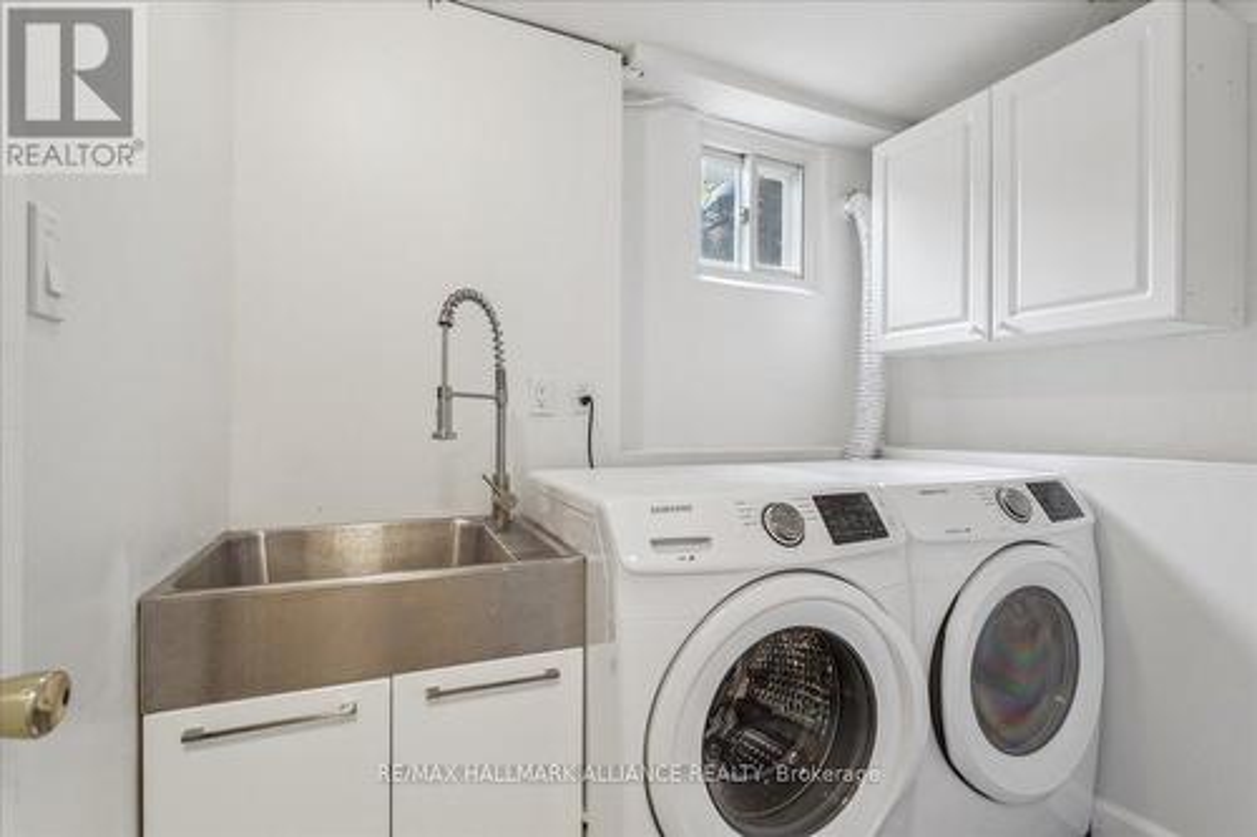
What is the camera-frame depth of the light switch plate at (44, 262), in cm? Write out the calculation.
Opposite edges: (46, 207), (46, 320)
Physical span parallel to the image plane ≈ 12.4 cm
Span in pixels = 320 - 207 = 113 px
Focal length ≈ 600 px
Distance from the camera = focal length · physical span / span in pixels = 600 · 12.4 / 113 = 65.8 cm
